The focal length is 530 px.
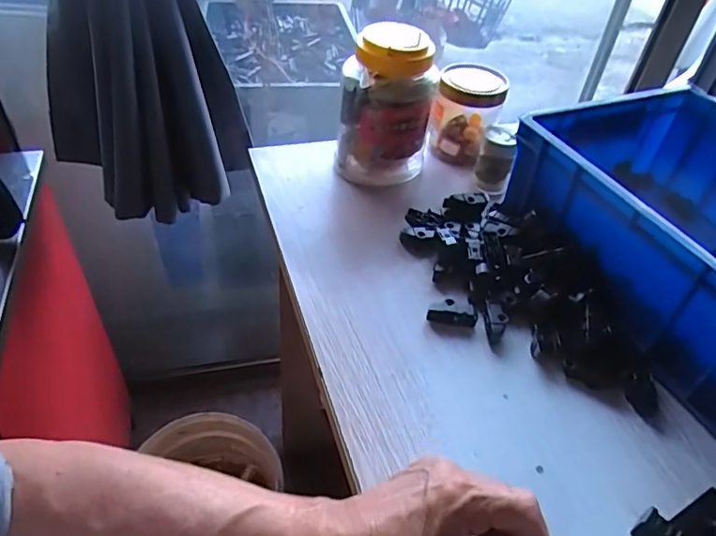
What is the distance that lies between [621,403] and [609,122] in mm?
328

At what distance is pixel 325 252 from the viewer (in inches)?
22.90

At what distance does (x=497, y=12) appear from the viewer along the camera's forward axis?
1.824 m

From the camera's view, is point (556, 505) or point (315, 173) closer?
point (556, 505)

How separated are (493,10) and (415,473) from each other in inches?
71.55

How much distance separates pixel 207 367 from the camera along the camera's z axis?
50.53 inches

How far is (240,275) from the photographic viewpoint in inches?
56.09

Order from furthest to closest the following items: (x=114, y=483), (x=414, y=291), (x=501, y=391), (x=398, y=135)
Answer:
(x=398, y=135) > (x=414, y=291) > (x=501, y=391) > (x=114, y=483)

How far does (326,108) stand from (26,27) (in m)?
0.562

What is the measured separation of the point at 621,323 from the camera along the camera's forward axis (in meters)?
0.493

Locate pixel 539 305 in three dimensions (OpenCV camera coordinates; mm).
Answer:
(171, 36, 503)

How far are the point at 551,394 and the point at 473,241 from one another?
0.169 metres

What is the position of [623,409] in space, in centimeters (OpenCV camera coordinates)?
(22.7, 12.1, 45.6)

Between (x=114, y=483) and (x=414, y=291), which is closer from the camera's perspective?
(x=114, y=483)

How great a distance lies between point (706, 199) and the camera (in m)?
0.648

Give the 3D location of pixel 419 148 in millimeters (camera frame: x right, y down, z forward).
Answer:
(77, -149, 664)

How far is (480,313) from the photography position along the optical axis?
51.7cm

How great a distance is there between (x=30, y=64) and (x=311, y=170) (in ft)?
1.737

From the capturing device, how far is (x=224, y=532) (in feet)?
1.032

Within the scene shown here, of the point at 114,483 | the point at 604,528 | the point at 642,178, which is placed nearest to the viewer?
the point at 114,483

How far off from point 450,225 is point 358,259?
0.361 feet

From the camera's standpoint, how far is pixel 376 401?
0.446 metres

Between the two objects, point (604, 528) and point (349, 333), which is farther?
point (349, 333)
